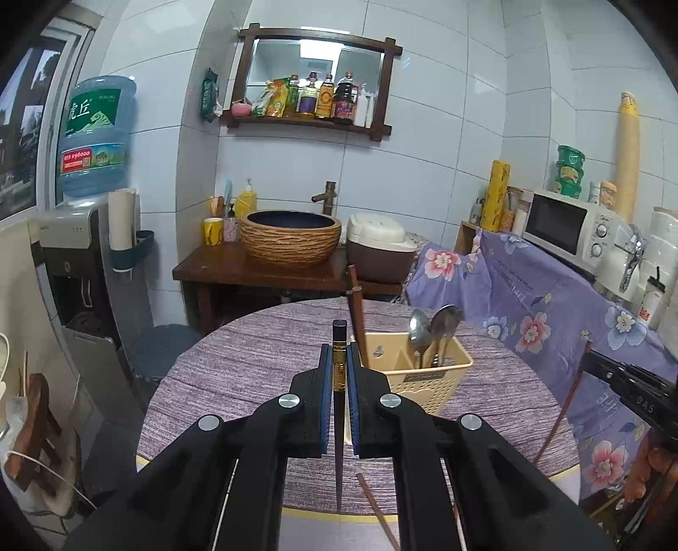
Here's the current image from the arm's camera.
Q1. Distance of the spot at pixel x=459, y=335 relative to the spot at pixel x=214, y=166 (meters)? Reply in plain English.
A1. It comes to 1.177 m.

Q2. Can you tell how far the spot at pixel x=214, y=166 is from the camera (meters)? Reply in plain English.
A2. About 1.008 m from the camera.

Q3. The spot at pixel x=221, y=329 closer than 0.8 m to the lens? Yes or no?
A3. Yes

